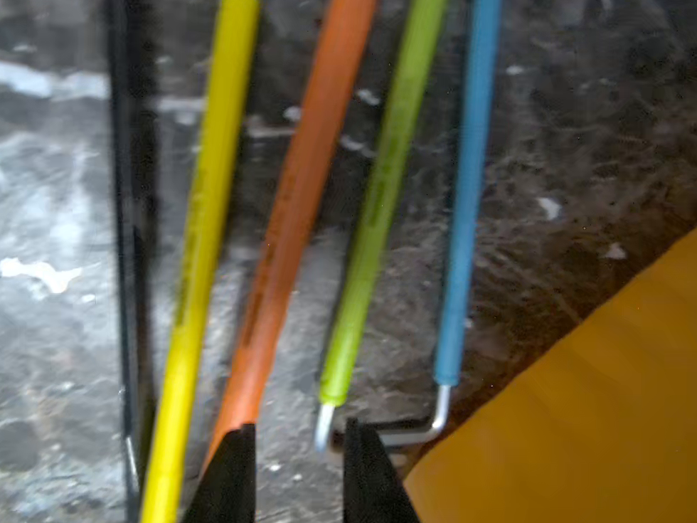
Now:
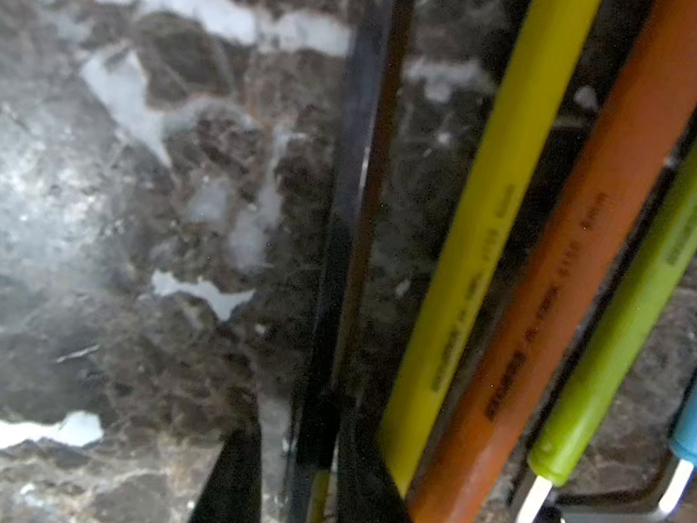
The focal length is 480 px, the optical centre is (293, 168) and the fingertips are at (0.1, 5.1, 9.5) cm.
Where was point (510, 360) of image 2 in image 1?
[254, 300]
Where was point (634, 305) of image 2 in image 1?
[358, 260]
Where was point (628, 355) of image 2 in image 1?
[363, 298]
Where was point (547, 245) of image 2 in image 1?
[271, 216]
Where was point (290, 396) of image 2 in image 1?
[119, 351]
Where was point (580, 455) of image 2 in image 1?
[349, 381]
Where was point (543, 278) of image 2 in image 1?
[268, 239]
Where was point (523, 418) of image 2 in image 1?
[272, 344]
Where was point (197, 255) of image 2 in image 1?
[32, 245]
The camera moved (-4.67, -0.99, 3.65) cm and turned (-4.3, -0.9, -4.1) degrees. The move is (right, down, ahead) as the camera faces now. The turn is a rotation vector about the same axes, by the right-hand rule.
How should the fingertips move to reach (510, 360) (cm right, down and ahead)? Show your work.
Match in image 1: (254, 300)
Lens distortion: small
Corrected for the turn = (254, 300) rotated by (4.3, 0.9, 4.1) degrees = (254, 259)
Disparity in x = 254 - 510 = -256 px
Pixels from centre = 254 - 293 = -39 px
Depth = (focal length · move right - pixels from centre · move ahead) / disparity = (480 · (-4.67) - (-39) · 3.65) / (-256) = (-2241.6 - (-142.35)) / (-256) = -2099.25 / (-256) = 8.2 cm
Right of the camera ≈ 3.7 cm
Down from the camera ≈ 3.1 cm
From the fingertips = (right, down, depth) - fingertips = (3.7, 3.1, 8.2) - (0.1, 5.1, 9.5) = (3.6, -2.0, -1.3) cm
Between the fingers? no
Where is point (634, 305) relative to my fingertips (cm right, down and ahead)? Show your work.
Match in image 1: (358, 260)
Lens distortion: small
Corrected for the turn = (358, 260) rotated by (4.3, 0.9, 4.1) degrees = (359, 228)
Disparity in x = 359 - 634 = -275 px
Pixels from centre = 359 - 293 = 66 px
Depth = (focal length · move right - pixels from centre · move ahead) / disparity = (480 · (-4.67) - 66 · 3.65) / (-275) = (-2241.6 - 240.9) / (-275) = -2482.5 / (-275) = 9.0 cm
Right of the camera ≈ 6.4 cm
Down from the camera ≈ 2.4 cm
From the fingertips = (right, down, depth) - fingertips = (6.4, 2.4, 9.0) - (0.1, 5.1, 9.5) = (6.3, -2.7, -0.5) cm
Between the fingers? no
